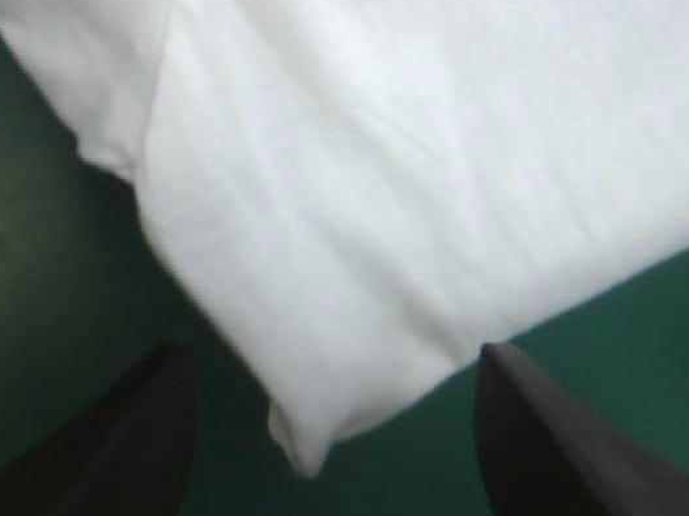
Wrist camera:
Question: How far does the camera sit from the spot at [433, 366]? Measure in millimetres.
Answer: ~158 mm.

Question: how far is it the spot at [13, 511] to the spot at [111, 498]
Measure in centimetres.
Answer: ~1.5 cm.

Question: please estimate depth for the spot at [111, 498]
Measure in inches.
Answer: ~3.2 in.

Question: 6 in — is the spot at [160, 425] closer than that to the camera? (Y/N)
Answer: Y.

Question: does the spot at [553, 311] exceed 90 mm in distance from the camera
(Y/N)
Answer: Y.

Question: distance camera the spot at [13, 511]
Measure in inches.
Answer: ~2.7 in.

